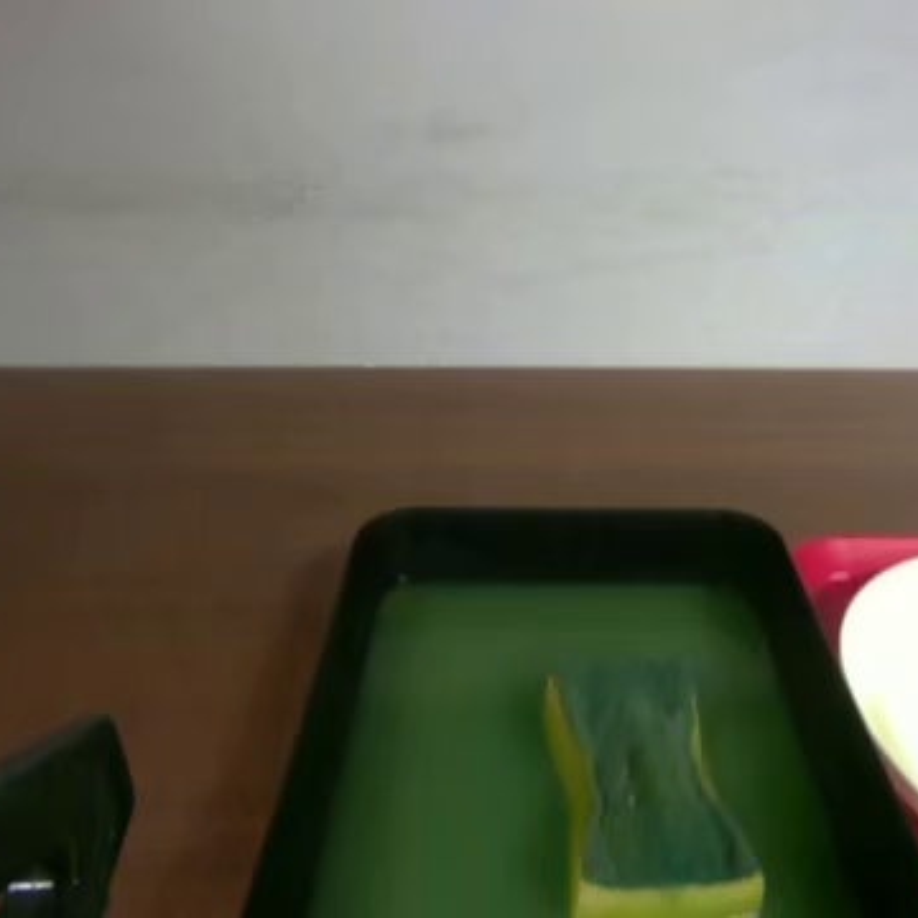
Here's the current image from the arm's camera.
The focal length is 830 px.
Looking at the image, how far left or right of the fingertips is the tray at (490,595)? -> left: 2.3 centimeters
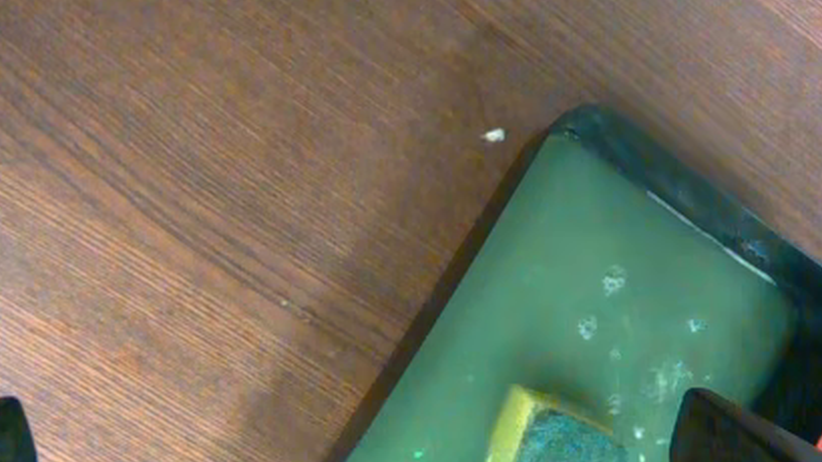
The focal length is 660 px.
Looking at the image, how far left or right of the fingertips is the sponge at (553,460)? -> right: 8.8 centimeters
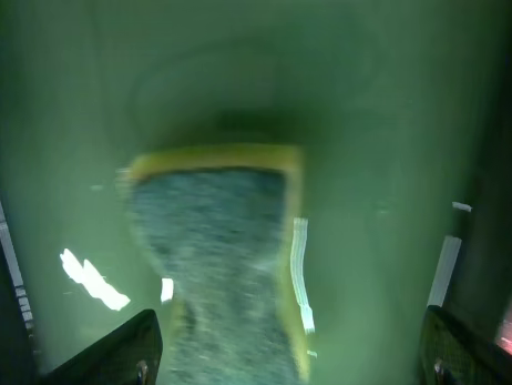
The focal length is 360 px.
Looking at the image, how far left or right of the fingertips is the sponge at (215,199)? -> left: 2.3 centimeters
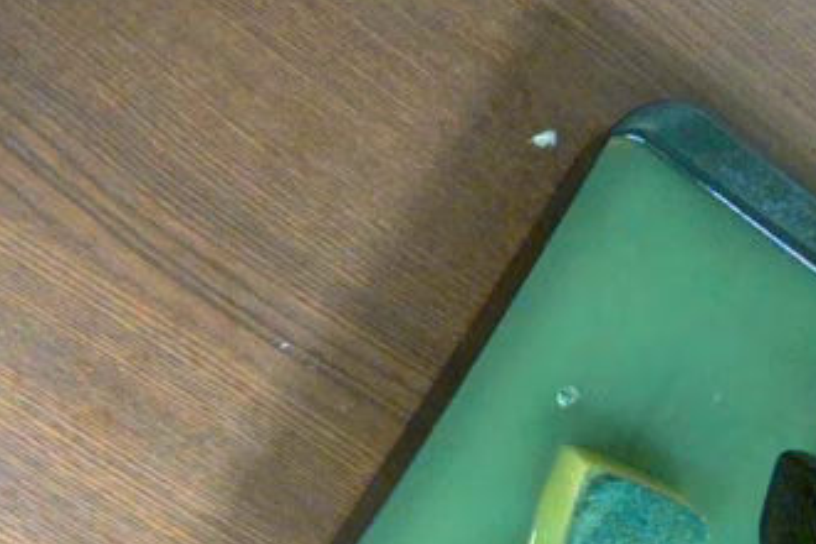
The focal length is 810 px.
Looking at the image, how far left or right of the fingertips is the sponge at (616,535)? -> right: 8.8 centimeters
